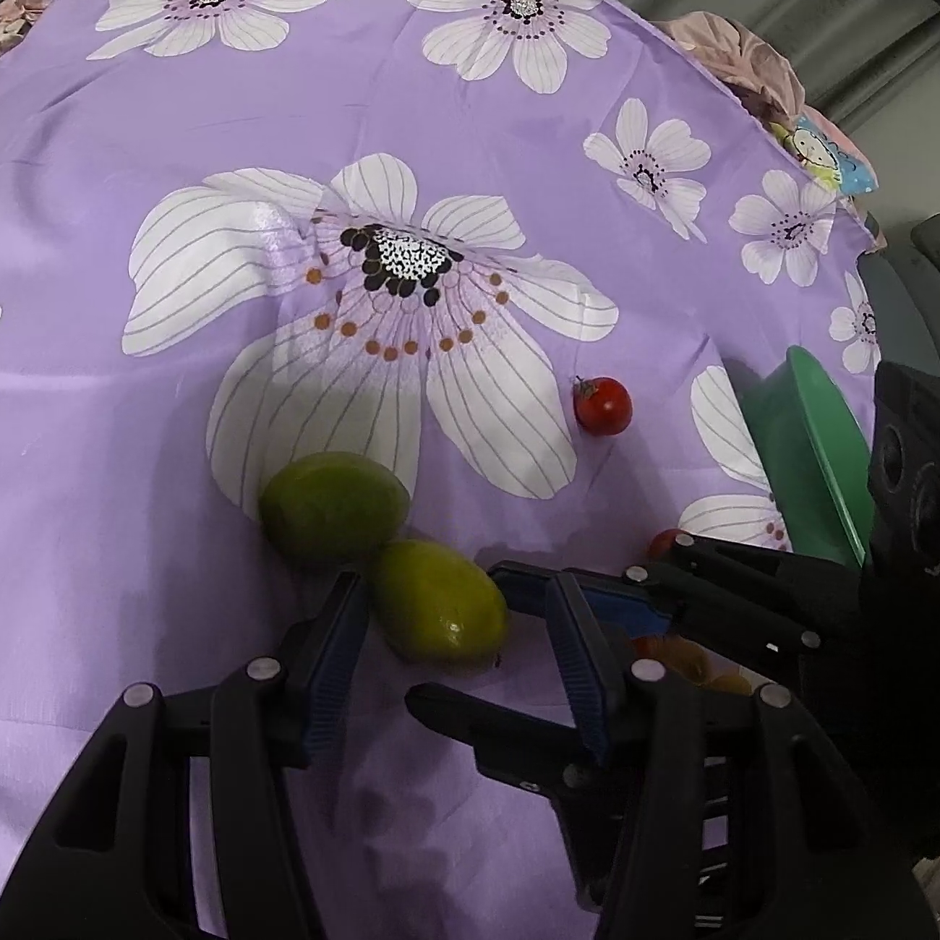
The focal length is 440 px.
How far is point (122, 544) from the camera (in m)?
0.10
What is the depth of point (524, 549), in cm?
17.0
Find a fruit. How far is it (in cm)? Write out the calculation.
Location: (332, 507)
Opposite edges: (319, 453), (351, 560)
Size in pixels = √((351 - 319)² + (560 - 453)²) = 112 px
Actual size ≈ 3.1 cm
Depth = focal length × actual size / size in pixels = 440 × 3.1 / 112 = 12.2 cm
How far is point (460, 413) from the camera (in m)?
0.18
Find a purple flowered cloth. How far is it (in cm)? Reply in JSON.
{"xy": [199, 246], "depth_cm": 11.8}
